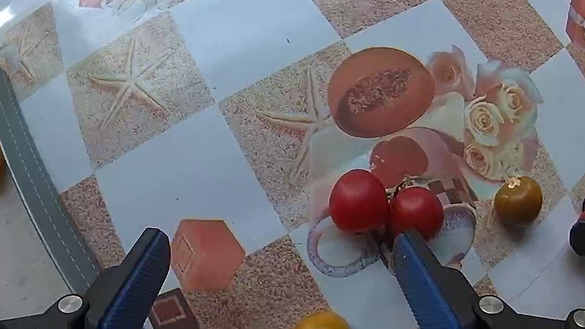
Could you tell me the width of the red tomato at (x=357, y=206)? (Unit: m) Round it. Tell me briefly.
The real width of the red tomato at (x=357, y=206) is roughly 0.02 m.
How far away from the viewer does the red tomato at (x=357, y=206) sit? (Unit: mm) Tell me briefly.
The red tomato at (x=357, y=206) sits 122 mm from the camera.
